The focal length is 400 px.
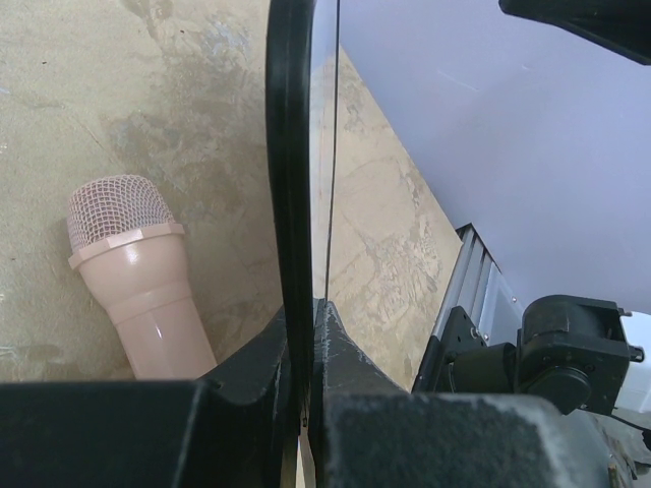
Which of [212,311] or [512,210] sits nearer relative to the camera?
[212,311]

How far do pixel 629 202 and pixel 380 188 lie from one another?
337mm

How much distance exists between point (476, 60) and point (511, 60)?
0.042m

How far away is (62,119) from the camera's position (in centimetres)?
20.9

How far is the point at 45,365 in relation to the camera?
16.4 cm

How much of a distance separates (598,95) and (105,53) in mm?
521

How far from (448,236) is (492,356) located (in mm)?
225

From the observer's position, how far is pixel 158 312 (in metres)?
0.171

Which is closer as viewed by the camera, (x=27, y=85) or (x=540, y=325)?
(x=27, y=85)

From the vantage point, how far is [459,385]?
1.195 feet

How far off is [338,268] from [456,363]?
152 millimetres

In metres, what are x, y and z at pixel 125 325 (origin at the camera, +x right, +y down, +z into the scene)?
(-0.089, 0.034, 0.170)

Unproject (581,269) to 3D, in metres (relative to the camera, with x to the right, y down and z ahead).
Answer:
(0.368, 0.033, 0.580)

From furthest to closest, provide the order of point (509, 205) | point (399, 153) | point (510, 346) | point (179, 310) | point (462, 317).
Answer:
point (509, 205) > point (399, 153) > point (462, 317) > point (510, 346) > point (179, 310)

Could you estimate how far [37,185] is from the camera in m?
0.188

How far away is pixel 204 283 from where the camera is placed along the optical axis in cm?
23.7

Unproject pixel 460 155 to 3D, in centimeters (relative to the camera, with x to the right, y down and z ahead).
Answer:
(18.6, -13.4, 57.2)

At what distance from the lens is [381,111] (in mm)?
543

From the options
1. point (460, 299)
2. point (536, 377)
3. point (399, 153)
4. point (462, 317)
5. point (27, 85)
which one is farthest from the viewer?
point (399, 153)

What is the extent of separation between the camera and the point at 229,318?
0.788ft

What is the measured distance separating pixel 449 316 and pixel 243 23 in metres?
0.371

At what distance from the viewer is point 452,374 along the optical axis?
0.373 meters
